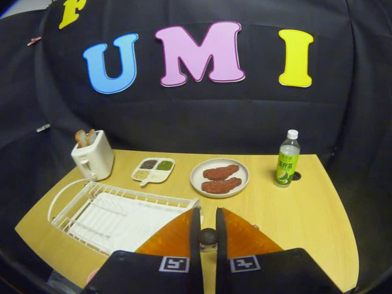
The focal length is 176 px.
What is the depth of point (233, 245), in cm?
8.4
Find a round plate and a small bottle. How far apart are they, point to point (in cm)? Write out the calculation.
Round plate: at (197, 179), depth ≈ 57.3 cm
Small bottle: at (287, 158), depth ≈ 45.6 cm
Gap in the image plane ≈ 27.2 cm
Depth gap = 57.3 − 45.6 = 11.7 cm
Distance = √(gap in the image plane² + depth gap²) = √(27.2² + 11.7²) = 29.6 cm
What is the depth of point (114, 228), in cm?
37.9
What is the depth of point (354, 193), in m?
0.656
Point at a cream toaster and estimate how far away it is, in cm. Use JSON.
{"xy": [92, 158], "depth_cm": 53.4}
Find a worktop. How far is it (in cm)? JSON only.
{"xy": [291, 214], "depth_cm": 40.0}
